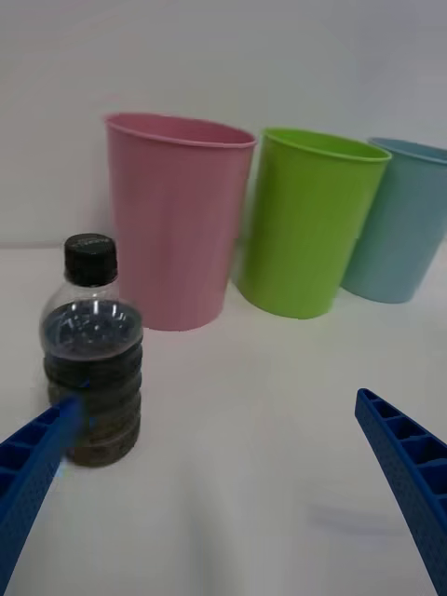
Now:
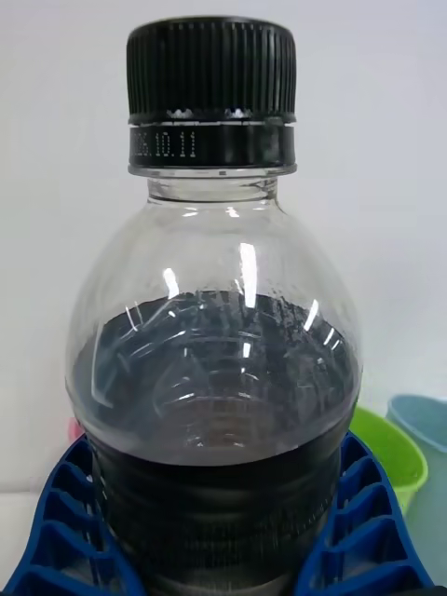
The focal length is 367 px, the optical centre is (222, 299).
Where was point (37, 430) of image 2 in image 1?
[67, 187]
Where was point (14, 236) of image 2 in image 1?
out of view
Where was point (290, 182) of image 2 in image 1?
out of view
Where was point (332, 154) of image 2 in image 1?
out of view
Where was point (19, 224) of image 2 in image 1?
out of view
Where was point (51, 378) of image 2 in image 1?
[69, 133]
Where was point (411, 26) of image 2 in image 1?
out of view
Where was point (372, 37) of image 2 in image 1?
out of view
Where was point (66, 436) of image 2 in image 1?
[92, 191]
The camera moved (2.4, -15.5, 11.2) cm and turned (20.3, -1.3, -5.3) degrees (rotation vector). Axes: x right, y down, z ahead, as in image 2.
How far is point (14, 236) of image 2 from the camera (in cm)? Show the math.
Match in image 1: out of view, so can't triangulate
Depth by eye ≈ 40.0 cm
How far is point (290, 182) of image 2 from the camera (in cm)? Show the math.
Match in image 1: out of view, so can't triangulate
Depth by eye ≈ 44.1 cm
